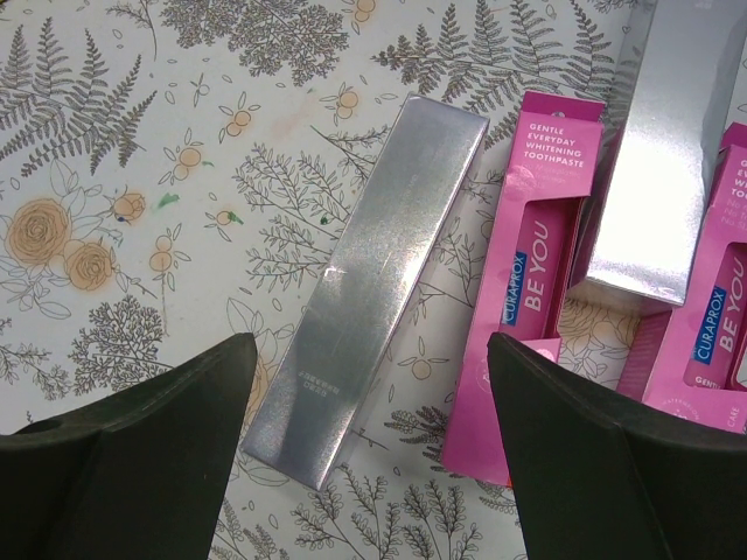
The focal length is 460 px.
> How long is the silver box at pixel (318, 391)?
16.5 centimeters
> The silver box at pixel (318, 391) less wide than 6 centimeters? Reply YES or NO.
YES
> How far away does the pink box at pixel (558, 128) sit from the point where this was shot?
19.9 centimeters
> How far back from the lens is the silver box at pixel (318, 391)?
18.2 centimeters
